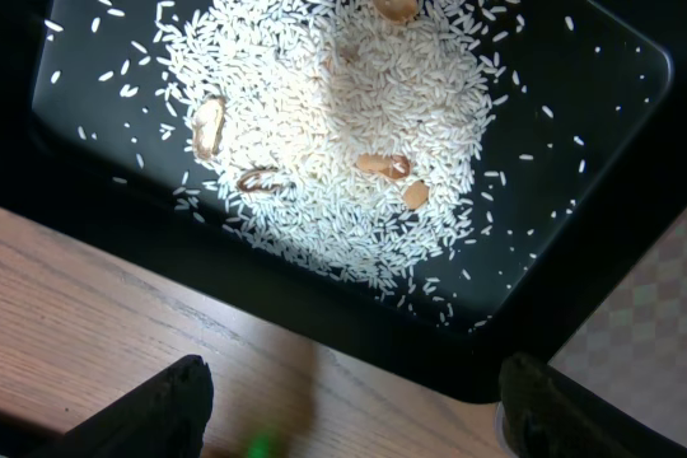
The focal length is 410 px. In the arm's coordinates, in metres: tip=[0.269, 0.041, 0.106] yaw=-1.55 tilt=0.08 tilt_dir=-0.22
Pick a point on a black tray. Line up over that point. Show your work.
Black tray: at (17, 158)
Spot straight below the gripper: (346, 213)
Gap right in the picture ~ -0.145 m
Gap up in the picture ~ 0.028 m
Picture right, in the arm's axes = (cos(yaw), sin(yaw)) = (cos(-1.55), sin(-1.55)) = (0.021, -1.000)
Picture up, in the arm's axes = (-sin(yaw), cos(yaw)) = (1.000, 0.021)
Move = gap right * picture right + gap up * picture up = -0.145 * (0.021, -1.000) + 0.028 * (1.000, 0.021) = (0.025, 0.146) m
Target = tip + move = (0.269, 0.041) + (0.025, 0.146) = (0.294, 0.187) m
Length of the move = sqrt(0.025**2 + 0.146**2) = 0.148 m
Lined up already (within 0.02 m)? 0.148 >= 0.02, so no
